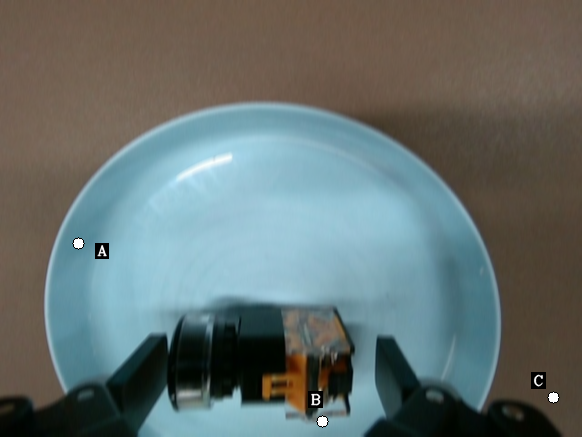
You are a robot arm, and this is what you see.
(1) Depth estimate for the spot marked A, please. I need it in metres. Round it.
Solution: It's roughly 0.15 m from the lens.
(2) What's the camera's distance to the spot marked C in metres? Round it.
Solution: Its depth is about 0.17 m.
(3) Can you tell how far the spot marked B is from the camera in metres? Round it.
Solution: 0.17 m.
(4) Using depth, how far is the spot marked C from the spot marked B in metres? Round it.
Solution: Best guess: 0.11 m.
